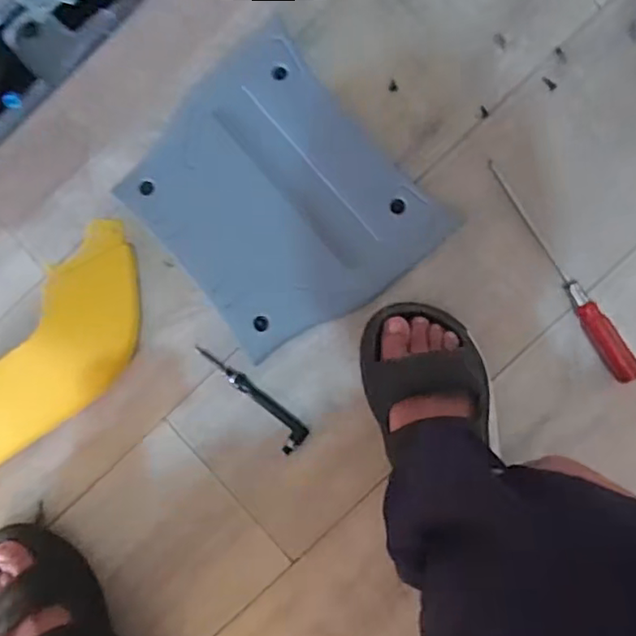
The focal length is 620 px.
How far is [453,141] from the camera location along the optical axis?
0.63 meters

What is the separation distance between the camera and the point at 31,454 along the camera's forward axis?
2.063ft

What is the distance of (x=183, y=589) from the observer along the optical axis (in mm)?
632

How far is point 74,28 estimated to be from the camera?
410 mm

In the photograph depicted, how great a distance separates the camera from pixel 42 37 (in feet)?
1.31

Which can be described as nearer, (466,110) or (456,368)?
(456,368)

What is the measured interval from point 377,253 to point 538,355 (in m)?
0.19

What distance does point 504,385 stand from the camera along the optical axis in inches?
24.25

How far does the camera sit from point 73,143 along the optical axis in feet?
2.12

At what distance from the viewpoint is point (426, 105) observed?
63.7cm

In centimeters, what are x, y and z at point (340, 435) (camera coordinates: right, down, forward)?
(2.3, 12.0, 62.5)

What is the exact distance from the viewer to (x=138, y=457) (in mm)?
631

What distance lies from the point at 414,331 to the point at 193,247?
0.23 m

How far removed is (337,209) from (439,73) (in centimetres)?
17.9

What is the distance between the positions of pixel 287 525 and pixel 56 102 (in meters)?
0.49

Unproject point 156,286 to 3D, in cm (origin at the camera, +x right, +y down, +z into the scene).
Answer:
(-16.8, -3.3, 64.2)

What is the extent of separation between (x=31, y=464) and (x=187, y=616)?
22.6cm

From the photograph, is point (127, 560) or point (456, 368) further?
point (127, 560)

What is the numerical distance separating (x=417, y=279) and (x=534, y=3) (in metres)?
0.30

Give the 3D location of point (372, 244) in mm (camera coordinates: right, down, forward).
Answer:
(54, -72, 613)
